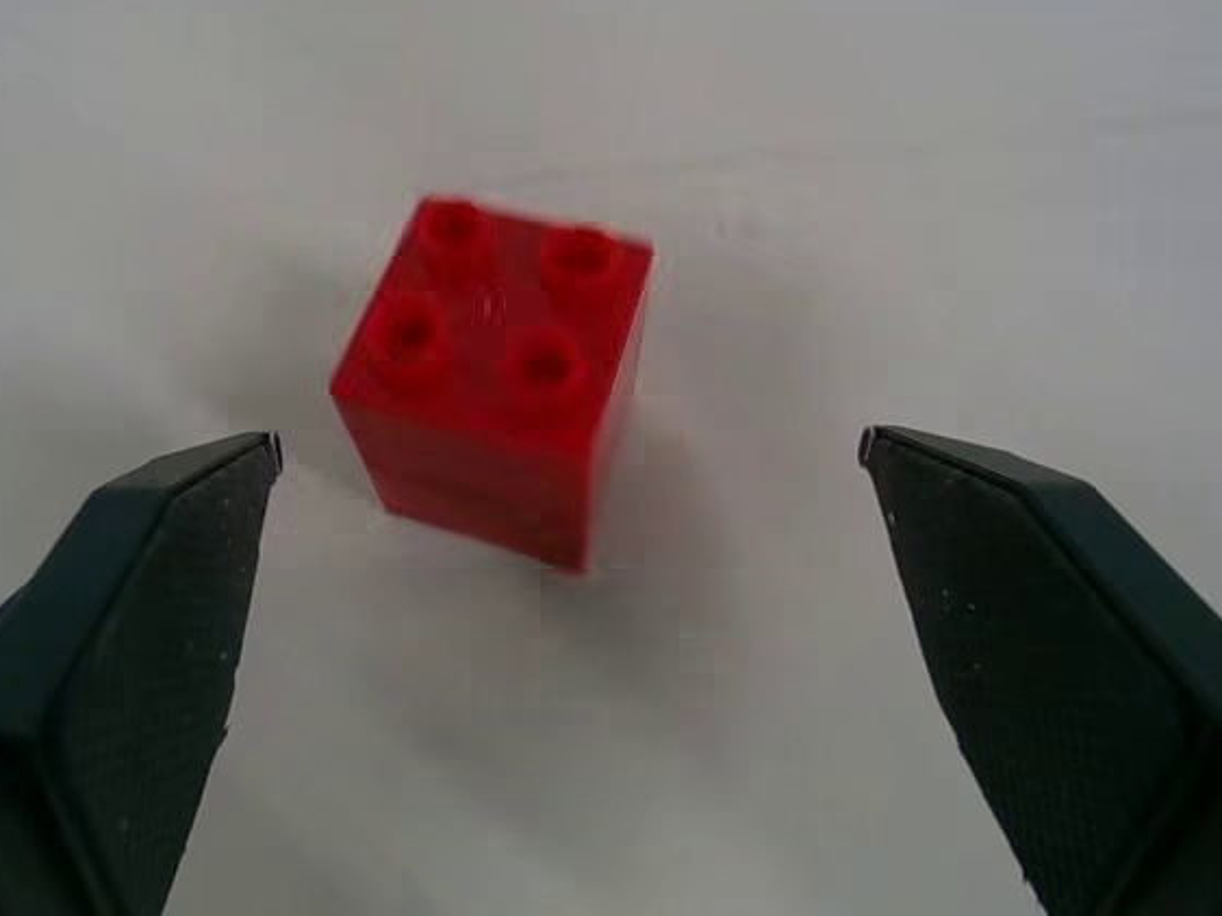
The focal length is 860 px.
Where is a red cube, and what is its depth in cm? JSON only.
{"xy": [498, 376], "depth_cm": 10.8}
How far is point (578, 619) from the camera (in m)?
0.13
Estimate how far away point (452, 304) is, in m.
0.11
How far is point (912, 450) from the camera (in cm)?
9.2
